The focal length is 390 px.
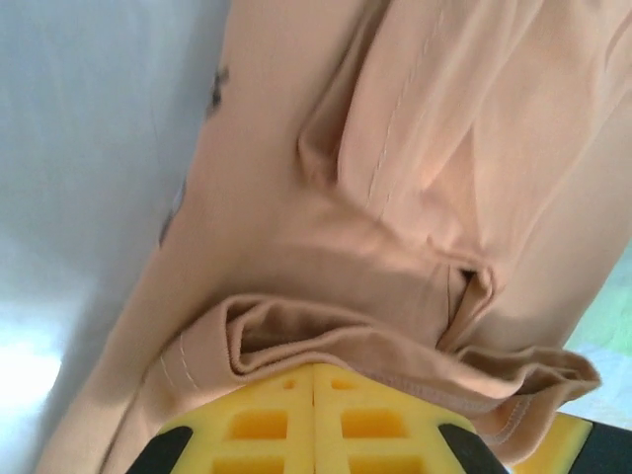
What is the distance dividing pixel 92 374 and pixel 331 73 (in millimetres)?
85

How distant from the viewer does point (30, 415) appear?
87 mm

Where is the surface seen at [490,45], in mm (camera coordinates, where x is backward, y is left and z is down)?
(-87, -41, -43)

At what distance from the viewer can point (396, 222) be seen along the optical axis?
0.095 m

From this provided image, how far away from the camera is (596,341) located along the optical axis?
0.262m

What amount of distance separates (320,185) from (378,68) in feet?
0.089

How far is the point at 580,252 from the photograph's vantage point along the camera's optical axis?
16.3 centimetres

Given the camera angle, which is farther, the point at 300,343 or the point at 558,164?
the point at 558,164

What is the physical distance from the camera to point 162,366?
8.5 cm

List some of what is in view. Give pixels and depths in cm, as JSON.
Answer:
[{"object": "tan shirt", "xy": [415, 197], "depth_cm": 9.8}]

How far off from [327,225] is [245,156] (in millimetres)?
29

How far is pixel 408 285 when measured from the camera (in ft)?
0.391

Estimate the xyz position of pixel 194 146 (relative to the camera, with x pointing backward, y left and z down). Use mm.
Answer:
(-83, 25, -20)

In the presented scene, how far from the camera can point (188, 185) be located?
76mm

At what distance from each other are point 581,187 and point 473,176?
0.221ft

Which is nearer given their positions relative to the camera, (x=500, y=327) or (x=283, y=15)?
(x=283, y=15)

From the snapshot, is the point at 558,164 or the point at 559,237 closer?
the point at 558,164

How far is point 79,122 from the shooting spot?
7.1cm
